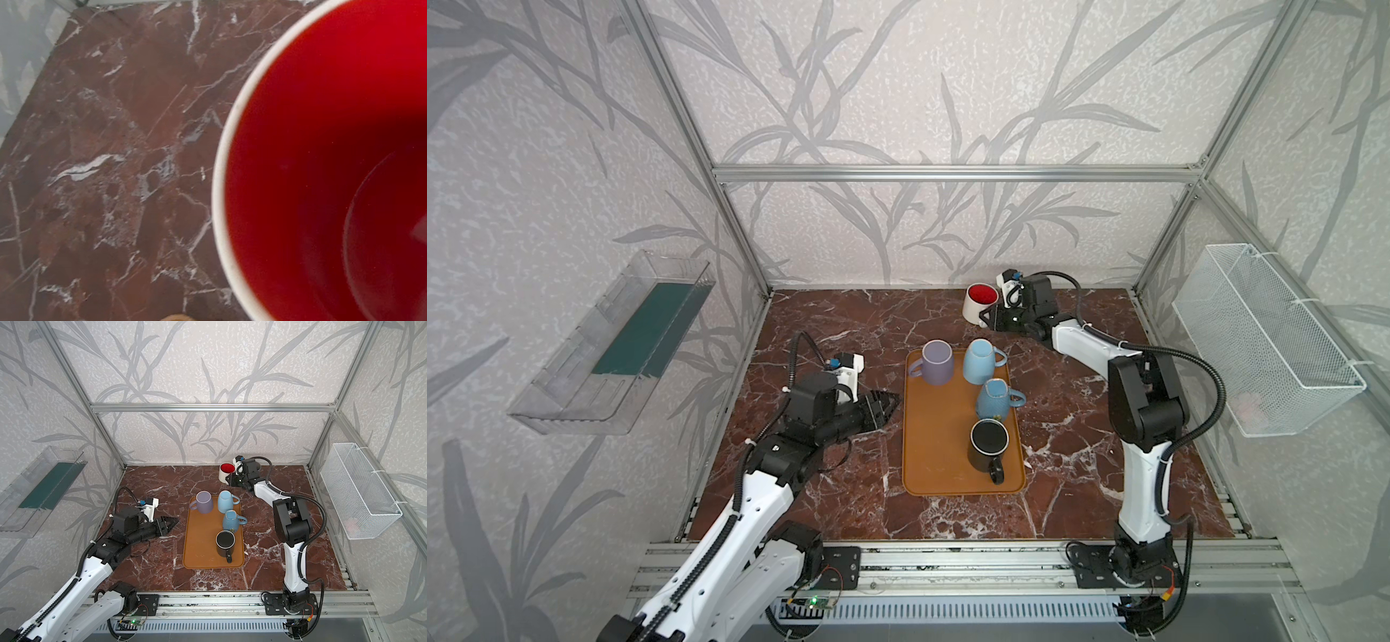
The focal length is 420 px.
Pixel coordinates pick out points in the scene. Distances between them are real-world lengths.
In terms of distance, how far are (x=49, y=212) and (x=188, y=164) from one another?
7.54 inches

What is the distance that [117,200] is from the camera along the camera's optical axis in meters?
0.416

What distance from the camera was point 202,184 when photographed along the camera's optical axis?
1.122ft

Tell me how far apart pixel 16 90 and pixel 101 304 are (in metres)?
0.432

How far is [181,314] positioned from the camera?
1.007 ft

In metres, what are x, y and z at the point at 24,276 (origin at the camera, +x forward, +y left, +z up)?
(0.477, 0.170, -0.105)

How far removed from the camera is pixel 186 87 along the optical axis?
0.407 meters

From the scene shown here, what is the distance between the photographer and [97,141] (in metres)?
0.480

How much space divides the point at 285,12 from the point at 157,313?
238mm

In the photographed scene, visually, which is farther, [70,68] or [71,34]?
[71,34]

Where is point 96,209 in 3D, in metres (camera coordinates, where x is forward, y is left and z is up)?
(0.433, 0.098, -0.042)

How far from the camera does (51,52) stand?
663 millimetres

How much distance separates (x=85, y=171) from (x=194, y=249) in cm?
19.3

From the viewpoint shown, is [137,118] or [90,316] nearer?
[90,316]

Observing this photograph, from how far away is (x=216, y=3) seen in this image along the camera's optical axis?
1.394ft

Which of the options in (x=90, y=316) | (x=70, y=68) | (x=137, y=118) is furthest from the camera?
(x=70, y=68)

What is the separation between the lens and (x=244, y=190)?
9.9 centimetres

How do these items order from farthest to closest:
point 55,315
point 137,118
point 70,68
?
point 70,68, point 137,118, point 55,315

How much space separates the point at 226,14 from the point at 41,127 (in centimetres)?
28.8

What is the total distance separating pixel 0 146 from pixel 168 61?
0.369m

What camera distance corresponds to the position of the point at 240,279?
8.5 centimetres

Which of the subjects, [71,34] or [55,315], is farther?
[71,34]

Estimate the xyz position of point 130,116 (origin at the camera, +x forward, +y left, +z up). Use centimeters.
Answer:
(45.5, 7.3, 4.0)
